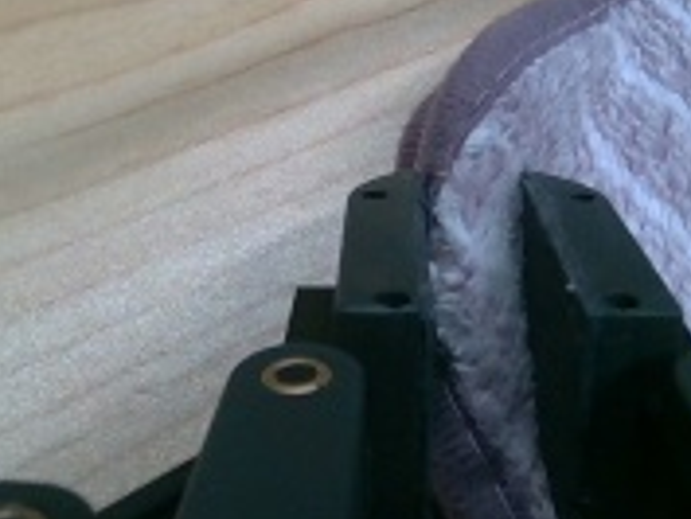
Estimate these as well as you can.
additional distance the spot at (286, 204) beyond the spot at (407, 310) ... 4.4cm
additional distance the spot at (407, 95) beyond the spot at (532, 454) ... 4.3cm
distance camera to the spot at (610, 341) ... 7.3cm
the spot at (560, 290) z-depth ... 8.2cm
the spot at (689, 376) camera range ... 6.8cm
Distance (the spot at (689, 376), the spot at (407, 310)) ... 2.4cm
